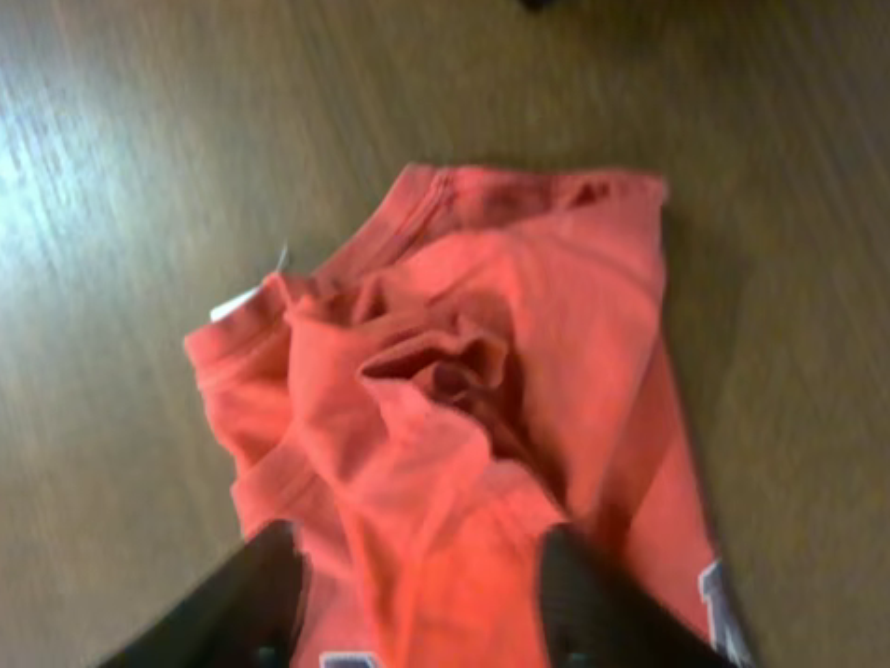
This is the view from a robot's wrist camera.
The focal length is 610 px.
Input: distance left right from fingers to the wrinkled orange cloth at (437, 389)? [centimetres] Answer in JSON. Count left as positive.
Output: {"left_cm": -0.6}
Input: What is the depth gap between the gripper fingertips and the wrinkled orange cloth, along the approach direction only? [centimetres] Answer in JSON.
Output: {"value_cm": 10.4}
